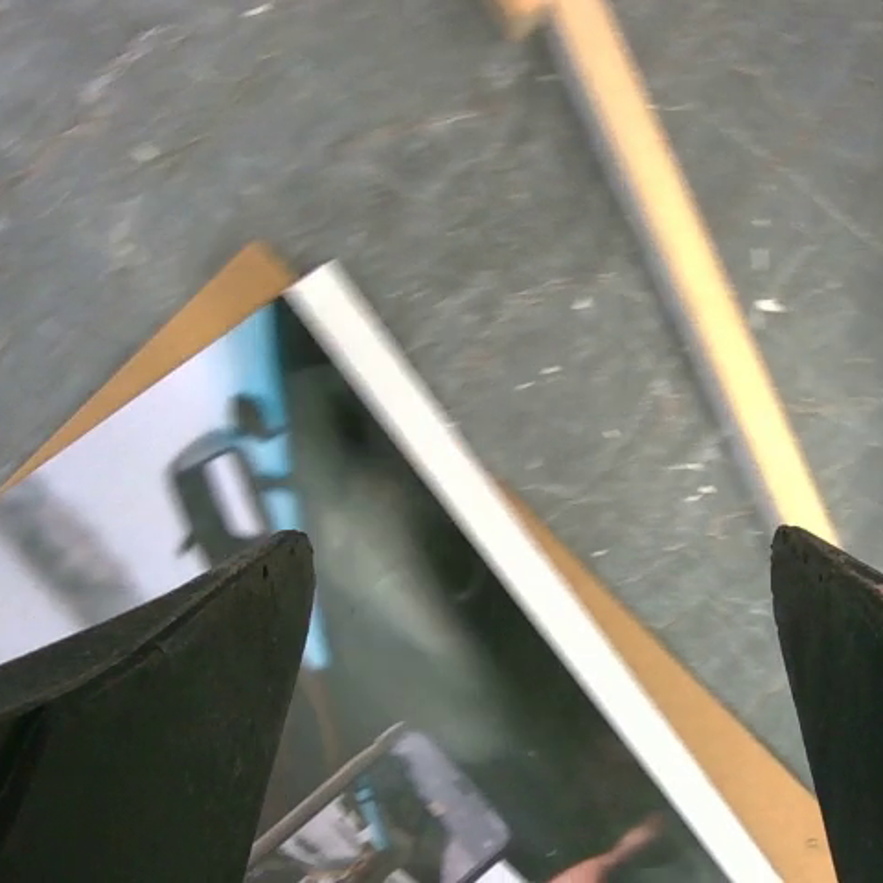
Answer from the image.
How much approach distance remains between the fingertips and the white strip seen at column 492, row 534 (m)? 0.079 m along the approach axis.
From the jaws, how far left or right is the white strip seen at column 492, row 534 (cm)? 1.8 cm to the left or so.
